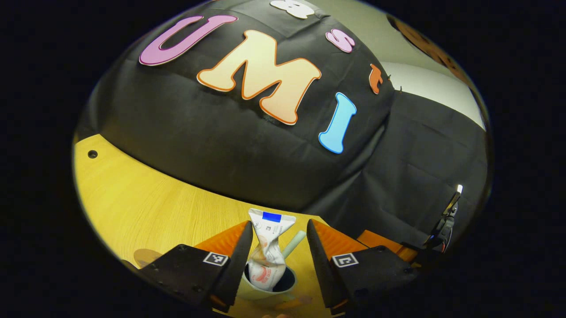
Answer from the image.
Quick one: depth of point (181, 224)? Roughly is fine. Roughly 0.20 m
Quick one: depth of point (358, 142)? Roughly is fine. Roughly 0.63 m
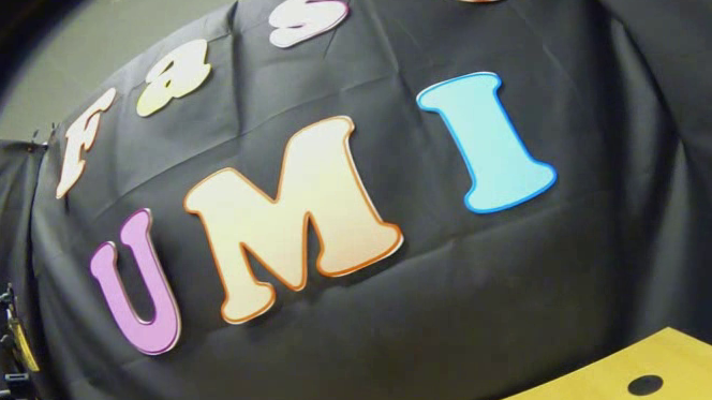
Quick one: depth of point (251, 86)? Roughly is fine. Roughly 0.72 m
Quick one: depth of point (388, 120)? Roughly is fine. Roughly 0.63 m
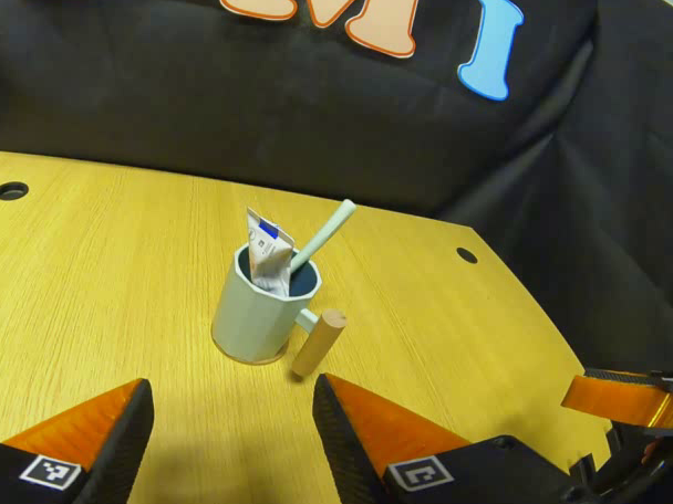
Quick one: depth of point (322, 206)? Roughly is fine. Roughly 0.61 m
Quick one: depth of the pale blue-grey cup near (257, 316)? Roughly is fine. Roughly 0.26 m
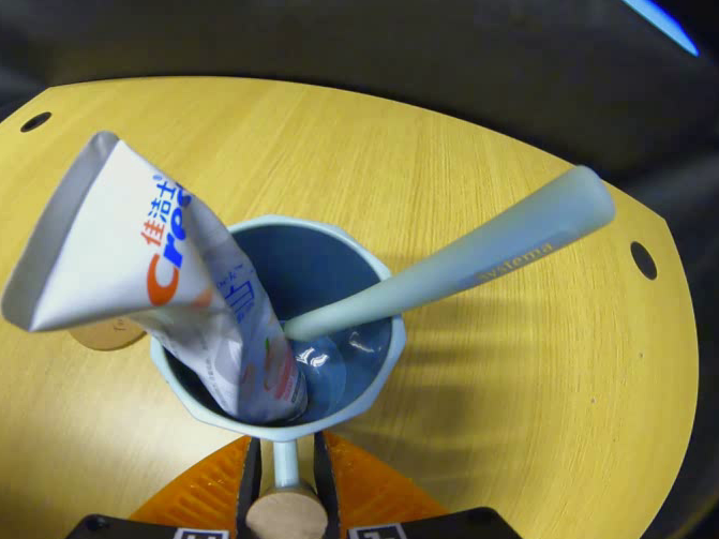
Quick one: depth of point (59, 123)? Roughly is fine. Roughly 0.27 m
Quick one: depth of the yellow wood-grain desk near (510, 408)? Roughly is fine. Roughly 0.18 m
